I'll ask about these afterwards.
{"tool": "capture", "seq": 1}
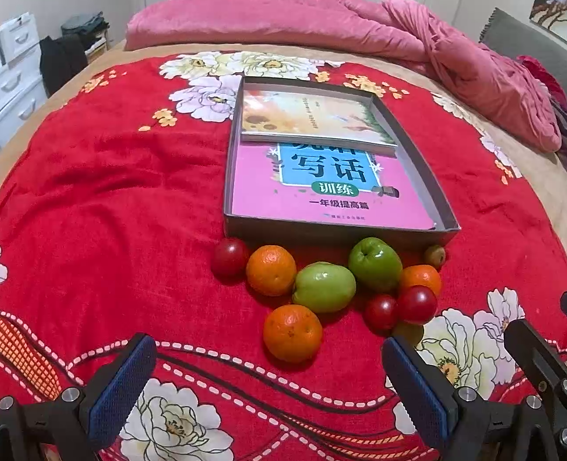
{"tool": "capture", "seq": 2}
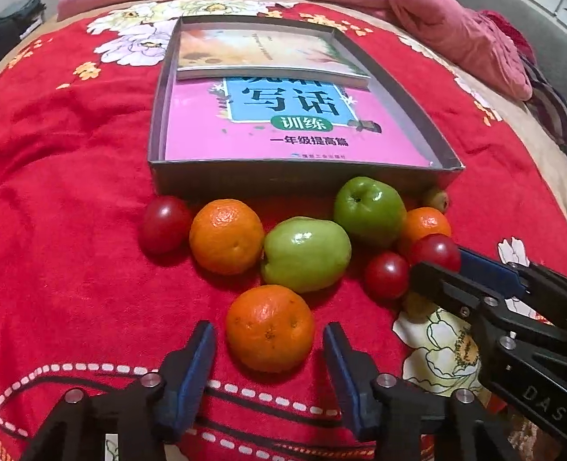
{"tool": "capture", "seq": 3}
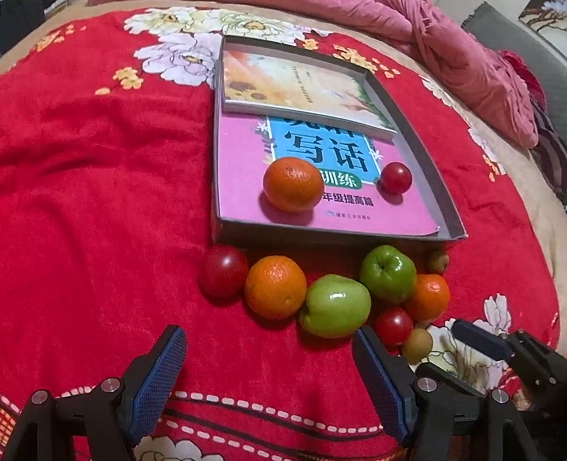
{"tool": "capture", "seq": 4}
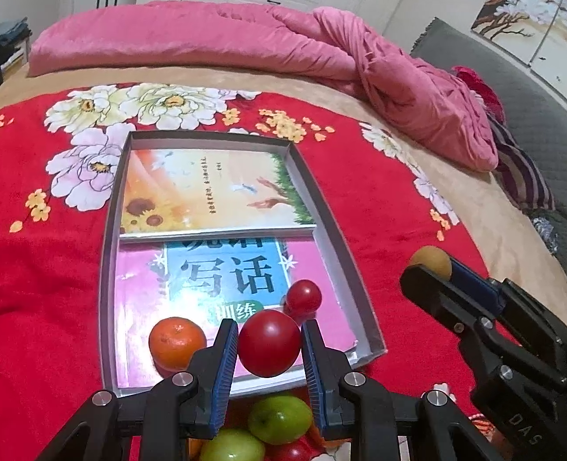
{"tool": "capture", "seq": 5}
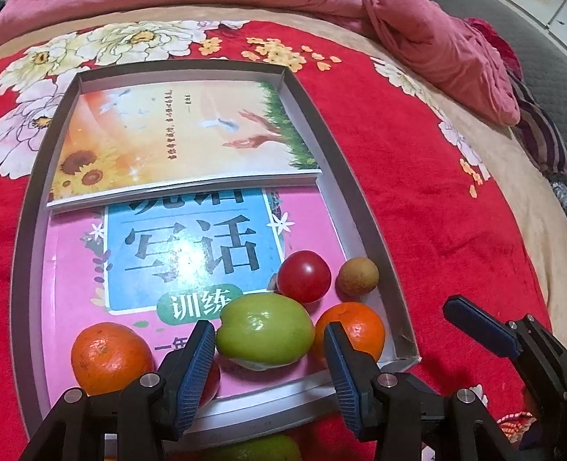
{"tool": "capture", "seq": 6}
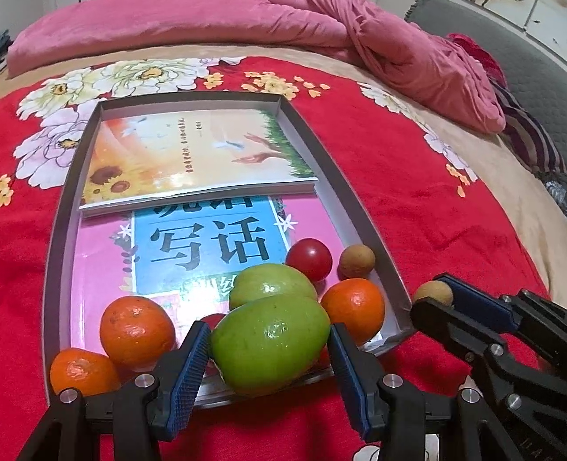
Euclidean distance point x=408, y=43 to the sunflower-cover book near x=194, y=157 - 56.6 cm
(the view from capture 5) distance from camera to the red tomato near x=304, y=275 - 14.8 cm
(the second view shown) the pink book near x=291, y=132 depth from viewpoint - 19.7 cm
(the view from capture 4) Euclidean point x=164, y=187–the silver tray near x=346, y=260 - 20.7 cm
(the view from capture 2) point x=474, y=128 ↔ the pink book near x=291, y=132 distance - 29.1 cm
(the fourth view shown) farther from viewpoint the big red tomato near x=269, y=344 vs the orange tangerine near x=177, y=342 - the orange tangerine
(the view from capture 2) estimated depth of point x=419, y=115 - 22.1 cm
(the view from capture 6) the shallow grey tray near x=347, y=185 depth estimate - 22.6 cm
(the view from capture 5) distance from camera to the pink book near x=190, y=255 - 15.8 cm
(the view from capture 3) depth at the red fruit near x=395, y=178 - 23.5 cm
